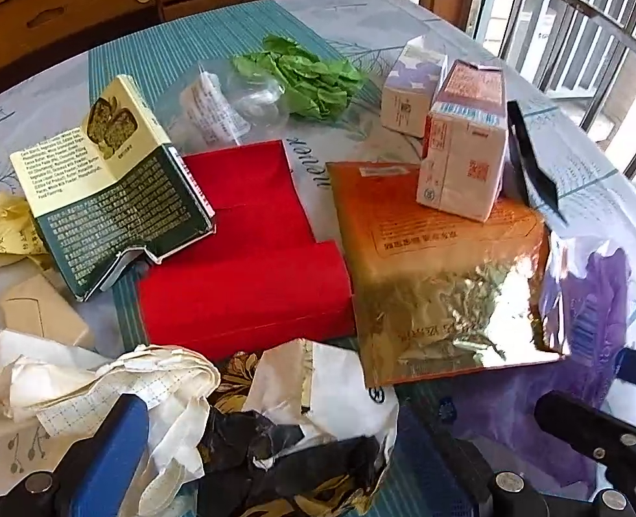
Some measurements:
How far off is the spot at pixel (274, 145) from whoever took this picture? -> Estimated at 0.219m.
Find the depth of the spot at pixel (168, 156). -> 0.179m or so.
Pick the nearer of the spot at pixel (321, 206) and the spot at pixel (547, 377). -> Should be the spot at pixel (547, 377).
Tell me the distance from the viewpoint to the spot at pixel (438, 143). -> The camera is 0.181m from the spot at pixel (438, 143).
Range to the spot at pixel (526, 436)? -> I'd say 0.150m.
